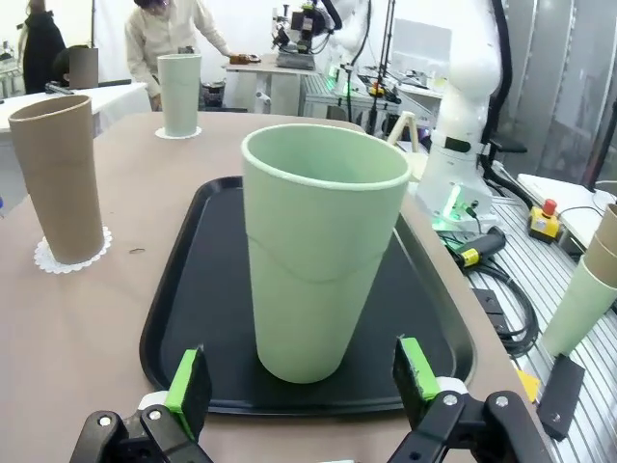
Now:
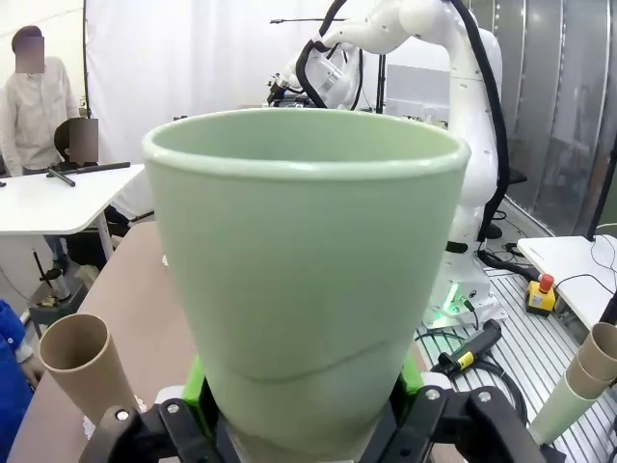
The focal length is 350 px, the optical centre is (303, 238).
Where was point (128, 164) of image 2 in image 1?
[129, 81]
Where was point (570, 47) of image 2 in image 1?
[578, 31]
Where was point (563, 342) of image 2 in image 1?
[567, 267]
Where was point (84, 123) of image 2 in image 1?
[85, 53]
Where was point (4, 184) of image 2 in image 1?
[2, 102]
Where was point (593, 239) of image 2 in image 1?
[593, 191]
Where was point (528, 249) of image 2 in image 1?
[530, 183]
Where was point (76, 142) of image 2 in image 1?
[76, 68]
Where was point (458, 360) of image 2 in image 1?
[462, 253]
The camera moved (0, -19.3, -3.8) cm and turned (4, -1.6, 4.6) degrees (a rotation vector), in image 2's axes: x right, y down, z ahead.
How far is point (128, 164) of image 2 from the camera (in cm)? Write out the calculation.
In image 1: (129, 81)
Lens distortion: too large to triangulate
Estimated depth ≈ 133.0 cm
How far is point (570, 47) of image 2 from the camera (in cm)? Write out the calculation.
In image 1: (578, 31)
Lens distortion: too large to triangulate
Estimated depth ≈ 191.9 cm
